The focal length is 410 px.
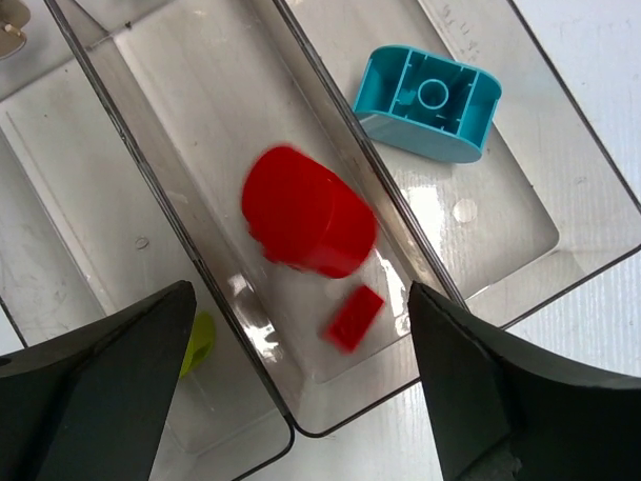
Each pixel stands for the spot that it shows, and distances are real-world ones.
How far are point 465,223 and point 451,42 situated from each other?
97mm

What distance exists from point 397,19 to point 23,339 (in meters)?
0.232

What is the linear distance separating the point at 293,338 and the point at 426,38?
175mm

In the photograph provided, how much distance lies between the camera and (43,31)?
0.208m

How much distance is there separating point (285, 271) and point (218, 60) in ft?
0.392

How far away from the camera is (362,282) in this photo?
217mm

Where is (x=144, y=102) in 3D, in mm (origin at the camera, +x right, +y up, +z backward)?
(-96, 75, -223)

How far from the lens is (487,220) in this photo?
0.217m

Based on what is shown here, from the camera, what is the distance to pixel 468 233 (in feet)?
0.712

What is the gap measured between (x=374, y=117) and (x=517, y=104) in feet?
0.299

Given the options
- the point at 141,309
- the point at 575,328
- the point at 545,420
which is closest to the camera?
the point at 545,420

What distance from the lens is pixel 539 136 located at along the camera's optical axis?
21.8 cm

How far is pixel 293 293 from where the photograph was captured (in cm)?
21.7

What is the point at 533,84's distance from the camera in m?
0.179

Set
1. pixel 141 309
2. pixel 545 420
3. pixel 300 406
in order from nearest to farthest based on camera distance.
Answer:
pixel 545 420 < pixel 141 309 < pixel 300 406

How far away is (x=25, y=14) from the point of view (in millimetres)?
194

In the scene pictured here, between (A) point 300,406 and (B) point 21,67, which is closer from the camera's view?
(A) point 300,406

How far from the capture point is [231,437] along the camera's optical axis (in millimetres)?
216

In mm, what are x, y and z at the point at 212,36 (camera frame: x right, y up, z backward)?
(-59, 111, -224)

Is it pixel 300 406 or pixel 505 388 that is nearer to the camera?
pixel 505 388

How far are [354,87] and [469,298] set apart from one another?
12.7 centimetres

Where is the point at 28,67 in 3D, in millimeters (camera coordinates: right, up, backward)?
(-158, 93, -221)

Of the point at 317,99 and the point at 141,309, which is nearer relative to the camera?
the point at 141,309
